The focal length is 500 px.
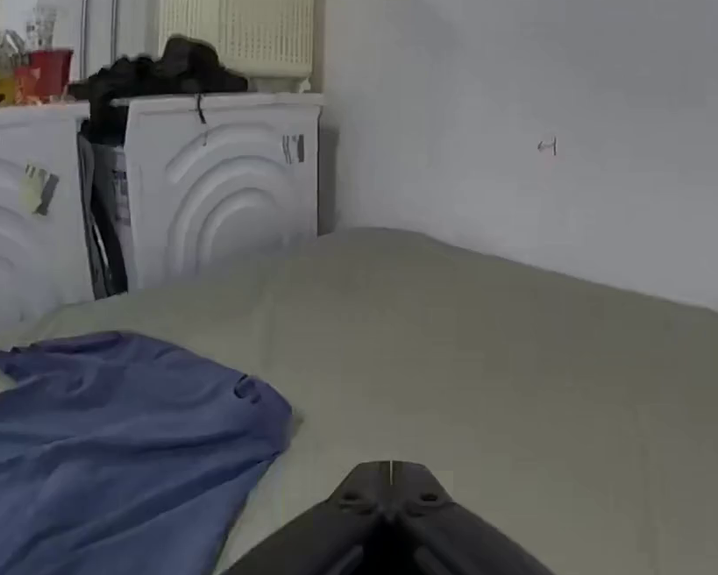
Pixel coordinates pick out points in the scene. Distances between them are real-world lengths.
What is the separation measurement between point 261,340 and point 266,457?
249mm

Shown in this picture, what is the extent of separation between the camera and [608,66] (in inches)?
34.87

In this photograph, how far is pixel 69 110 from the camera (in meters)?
0.769

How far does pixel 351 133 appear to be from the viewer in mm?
1381

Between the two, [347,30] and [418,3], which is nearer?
[418,3]

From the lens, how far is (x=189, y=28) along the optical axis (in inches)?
42.07

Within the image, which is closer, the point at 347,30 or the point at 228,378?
the point at 228,378

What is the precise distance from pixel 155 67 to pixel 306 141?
44.7 centimetres

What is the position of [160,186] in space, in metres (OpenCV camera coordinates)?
(-0.407, -0.200, 0.956)

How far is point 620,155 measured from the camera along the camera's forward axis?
3.039ft

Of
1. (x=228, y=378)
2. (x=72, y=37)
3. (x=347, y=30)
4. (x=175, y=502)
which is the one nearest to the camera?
(x=175, y=502)

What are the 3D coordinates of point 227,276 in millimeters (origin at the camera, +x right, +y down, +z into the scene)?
(-248, -18, 919)

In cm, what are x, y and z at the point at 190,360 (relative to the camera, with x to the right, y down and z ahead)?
(-21.6, 9.5, 61.5)

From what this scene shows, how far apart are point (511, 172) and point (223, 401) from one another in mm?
863

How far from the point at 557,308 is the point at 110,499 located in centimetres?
73.8

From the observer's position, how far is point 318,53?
4.532 ft

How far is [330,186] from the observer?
1.484 meters

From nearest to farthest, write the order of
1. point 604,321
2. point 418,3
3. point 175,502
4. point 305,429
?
point 175,502 < point 305,429 < point 604,321 < point 418,3

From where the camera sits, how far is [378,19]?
47.92 inches

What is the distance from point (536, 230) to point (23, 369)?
1037 mm

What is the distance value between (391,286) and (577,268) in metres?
0.462

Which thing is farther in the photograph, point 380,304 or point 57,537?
point 380,304

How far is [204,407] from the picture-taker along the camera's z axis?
51.6 cm
